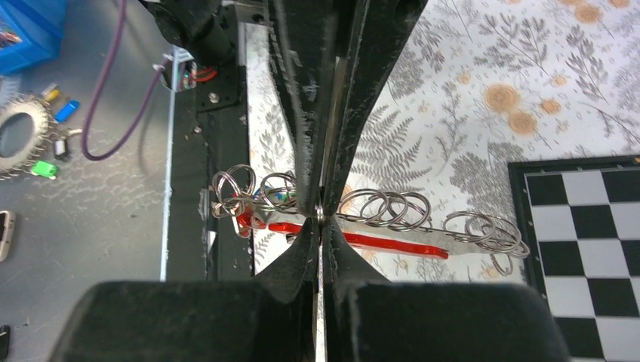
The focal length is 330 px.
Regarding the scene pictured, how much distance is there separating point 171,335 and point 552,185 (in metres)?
0.402

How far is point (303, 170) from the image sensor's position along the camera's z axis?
124mm

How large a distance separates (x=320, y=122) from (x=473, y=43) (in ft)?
1.364

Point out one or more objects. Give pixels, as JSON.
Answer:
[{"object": "red key tag", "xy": [362, 240]}]

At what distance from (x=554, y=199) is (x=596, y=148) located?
89 mm

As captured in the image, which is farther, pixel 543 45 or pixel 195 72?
pixel 195 72

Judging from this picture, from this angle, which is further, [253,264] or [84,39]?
[84,39]

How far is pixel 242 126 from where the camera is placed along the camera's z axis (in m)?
0.474

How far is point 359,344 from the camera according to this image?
30 millimetres

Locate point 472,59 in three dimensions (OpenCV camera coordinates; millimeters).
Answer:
(197, -165, 428)

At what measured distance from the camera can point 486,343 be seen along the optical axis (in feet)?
0.099

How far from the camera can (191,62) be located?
0.537 m

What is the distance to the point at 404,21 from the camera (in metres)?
0.099

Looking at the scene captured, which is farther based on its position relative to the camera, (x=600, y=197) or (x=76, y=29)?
(x=76, y=29)

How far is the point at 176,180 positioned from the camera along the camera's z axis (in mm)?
468

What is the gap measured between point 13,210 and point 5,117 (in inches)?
7.60

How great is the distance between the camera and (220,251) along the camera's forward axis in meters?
0.421

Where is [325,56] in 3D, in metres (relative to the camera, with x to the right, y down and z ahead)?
(0.001, -0.041, 0.103)
